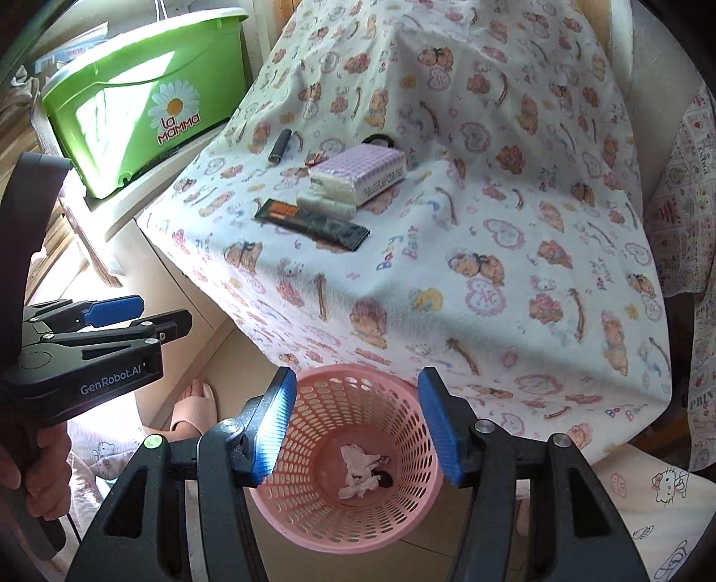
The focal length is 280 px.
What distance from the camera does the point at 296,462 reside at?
1.297 ft

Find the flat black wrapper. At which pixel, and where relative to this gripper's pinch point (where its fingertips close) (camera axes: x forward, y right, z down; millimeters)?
(313, 223), offset (63, -33, -93)

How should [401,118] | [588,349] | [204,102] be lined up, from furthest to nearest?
1. [204,102]
2. [401,118]
3. [588,349]

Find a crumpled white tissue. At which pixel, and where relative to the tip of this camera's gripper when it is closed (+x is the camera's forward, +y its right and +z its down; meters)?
(358, 475), offset (0.299, 0.001, 0.279)

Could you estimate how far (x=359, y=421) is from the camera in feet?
1.571

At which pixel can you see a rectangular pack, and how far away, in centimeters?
(358, 173), 19.3 centimeters

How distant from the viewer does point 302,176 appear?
0.258m

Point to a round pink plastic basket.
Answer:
[313,506]

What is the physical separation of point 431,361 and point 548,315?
79 millimetres

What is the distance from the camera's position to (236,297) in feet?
0.884

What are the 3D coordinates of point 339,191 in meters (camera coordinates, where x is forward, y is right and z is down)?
(0.202, -0.014, -0.085)

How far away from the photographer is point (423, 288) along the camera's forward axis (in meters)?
0.151

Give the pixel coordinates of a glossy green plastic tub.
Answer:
(134, 94)

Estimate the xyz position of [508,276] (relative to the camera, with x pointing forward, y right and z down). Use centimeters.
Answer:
(15.6, 9.6, -1.6)

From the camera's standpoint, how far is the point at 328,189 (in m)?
0.208

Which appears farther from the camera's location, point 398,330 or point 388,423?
point 388,423

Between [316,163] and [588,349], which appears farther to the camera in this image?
[316,163]

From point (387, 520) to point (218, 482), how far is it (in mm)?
338

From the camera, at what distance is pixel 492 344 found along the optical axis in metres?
0.132

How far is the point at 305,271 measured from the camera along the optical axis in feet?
0.560

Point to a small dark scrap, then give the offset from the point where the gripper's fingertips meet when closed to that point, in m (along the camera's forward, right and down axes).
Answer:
(385, 480), offset (0.297, 0.050, 0.292)

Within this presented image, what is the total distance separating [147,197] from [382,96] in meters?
0.393

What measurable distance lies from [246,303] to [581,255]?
315 millimetres
